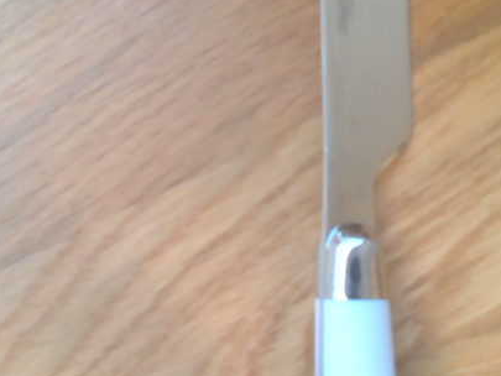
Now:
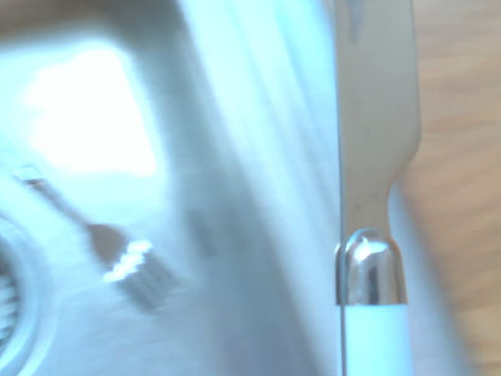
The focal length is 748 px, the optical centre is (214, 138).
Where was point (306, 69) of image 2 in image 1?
out of view
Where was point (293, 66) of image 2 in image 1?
out of view
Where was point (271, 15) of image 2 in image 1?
out of view
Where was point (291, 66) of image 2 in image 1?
out of view
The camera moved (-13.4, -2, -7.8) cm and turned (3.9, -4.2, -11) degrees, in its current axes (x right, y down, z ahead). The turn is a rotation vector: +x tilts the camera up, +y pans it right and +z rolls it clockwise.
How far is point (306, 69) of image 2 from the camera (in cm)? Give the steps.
Match in image 1: out of view, so can't triangulate
Depth ≈ 24.8 cm
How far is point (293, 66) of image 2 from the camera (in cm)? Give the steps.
Match in image 1: out of view, so can't triangulate
Depth ≈ 24.8 cm
